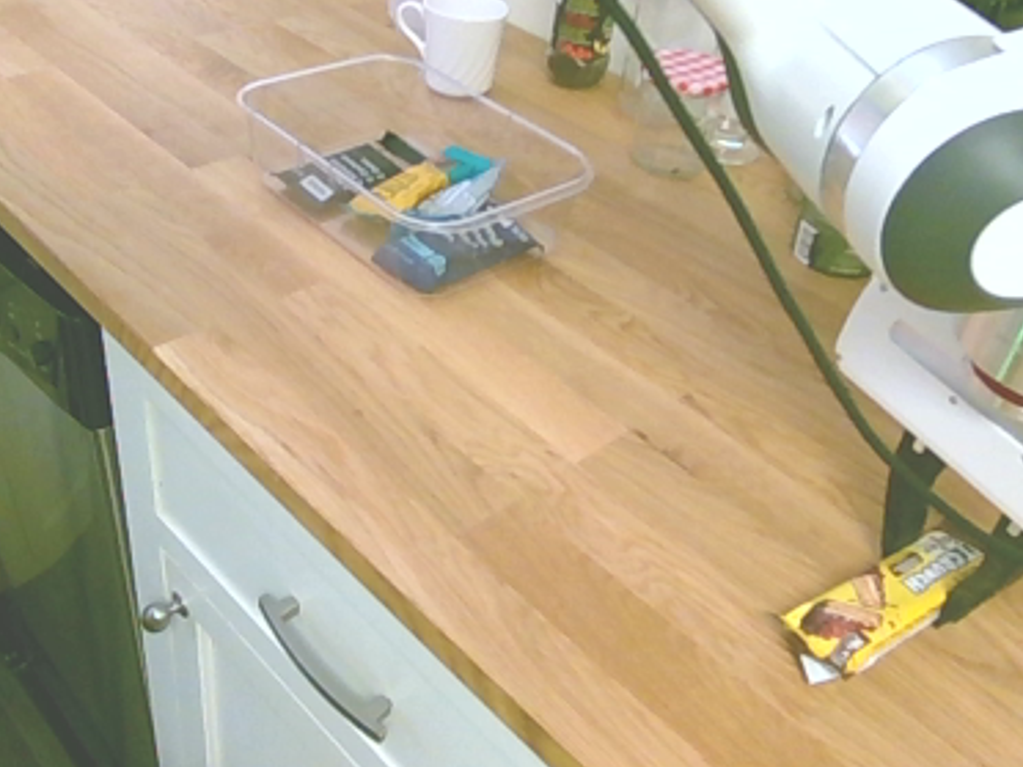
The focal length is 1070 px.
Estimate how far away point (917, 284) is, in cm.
38.5
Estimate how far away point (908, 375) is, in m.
0.545
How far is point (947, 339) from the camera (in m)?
0.518
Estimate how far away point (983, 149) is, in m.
0.354
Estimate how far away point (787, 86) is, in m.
0.434
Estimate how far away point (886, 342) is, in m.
0.554
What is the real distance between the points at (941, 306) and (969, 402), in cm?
14.7
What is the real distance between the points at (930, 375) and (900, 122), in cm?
19.8
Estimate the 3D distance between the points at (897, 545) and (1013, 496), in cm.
10.3
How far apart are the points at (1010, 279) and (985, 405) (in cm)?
15.3
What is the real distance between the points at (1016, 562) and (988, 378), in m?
0.102
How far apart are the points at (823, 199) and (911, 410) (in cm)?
18.1
